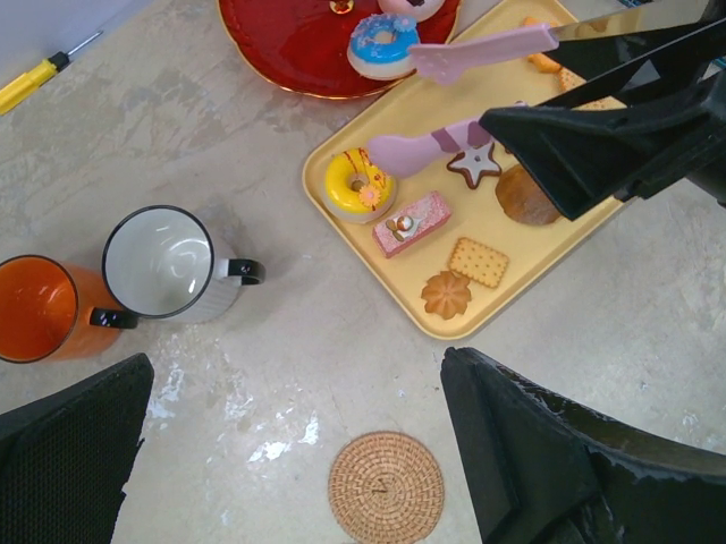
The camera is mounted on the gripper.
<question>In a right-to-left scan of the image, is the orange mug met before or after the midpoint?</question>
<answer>after</answer>
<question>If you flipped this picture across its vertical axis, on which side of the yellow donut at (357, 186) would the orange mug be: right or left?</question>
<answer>right</answer>
